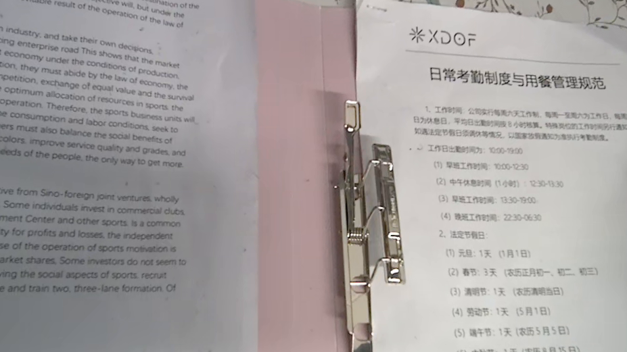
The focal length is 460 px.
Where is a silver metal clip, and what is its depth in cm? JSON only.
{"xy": [356, 218], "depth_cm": 23.7}
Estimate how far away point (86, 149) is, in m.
0.211
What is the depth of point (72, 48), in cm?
22.2
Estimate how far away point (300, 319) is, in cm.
21.9
